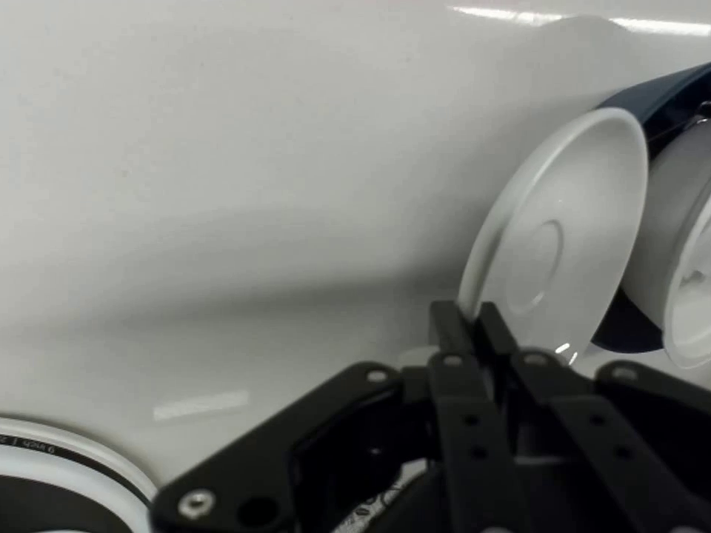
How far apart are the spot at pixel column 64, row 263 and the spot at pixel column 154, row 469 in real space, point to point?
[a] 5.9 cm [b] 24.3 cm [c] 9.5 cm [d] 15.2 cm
[d]

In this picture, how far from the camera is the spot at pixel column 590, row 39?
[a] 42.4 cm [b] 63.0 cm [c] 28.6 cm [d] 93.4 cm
[c]

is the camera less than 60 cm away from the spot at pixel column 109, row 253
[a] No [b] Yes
[b]

